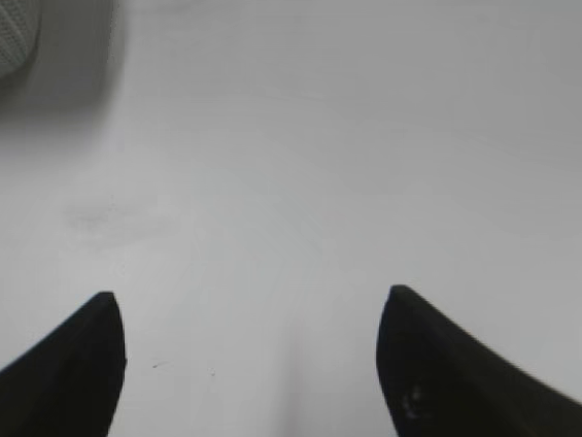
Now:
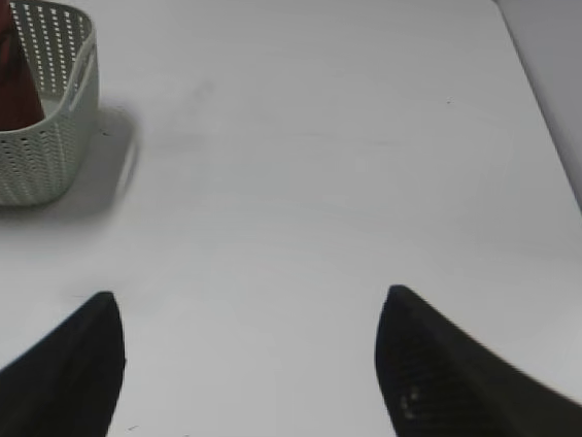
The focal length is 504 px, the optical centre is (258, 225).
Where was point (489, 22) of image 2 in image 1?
out of view
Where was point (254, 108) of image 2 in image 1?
out of view
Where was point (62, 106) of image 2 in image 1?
out of view
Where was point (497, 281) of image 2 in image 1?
[547, 194]
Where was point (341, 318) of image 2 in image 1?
[364, 245]
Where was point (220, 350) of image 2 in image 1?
[232, 285]
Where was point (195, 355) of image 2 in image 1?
[205, 290]
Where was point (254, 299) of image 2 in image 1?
[268, 223]
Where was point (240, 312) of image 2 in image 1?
[252, 240]
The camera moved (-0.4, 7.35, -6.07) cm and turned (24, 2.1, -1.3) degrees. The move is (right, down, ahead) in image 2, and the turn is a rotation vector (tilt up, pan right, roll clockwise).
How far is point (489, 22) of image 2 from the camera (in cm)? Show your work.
Match in image 1: out of view, so can't triangulate
Depth ≈ 57.4 cm
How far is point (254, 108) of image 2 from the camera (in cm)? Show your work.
Match in image 1: out of view, so can't triangulate
Depth ≈ 47.3 cm
